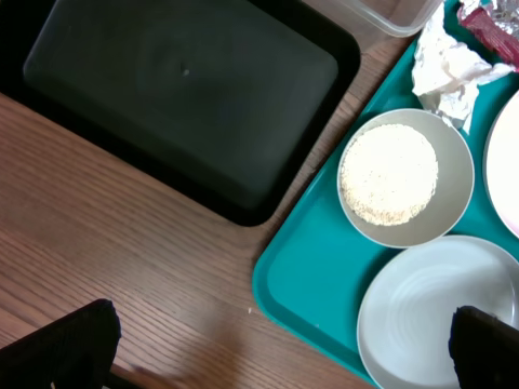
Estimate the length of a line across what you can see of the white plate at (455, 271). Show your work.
Physical span ≈ 18.5 cm
Opposite edges: (364, 364), (515, 259)
Span in the image = √((515 − 364)² + (364 − 259)²) = 184 px
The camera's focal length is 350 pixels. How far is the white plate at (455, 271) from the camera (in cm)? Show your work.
Distance = focal length × physical span / span in the image = 350 × 18.5 / 184 = 35.2 cm
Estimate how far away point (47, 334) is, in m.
0.070
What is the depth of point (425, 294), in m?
0.361
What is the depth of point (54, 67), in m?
0.315
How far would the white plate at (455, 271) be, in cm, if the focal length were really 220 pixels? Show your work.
Distance = focal length × physical span / span in the image = 220 × 18.5 / 184 = 22.1 cm
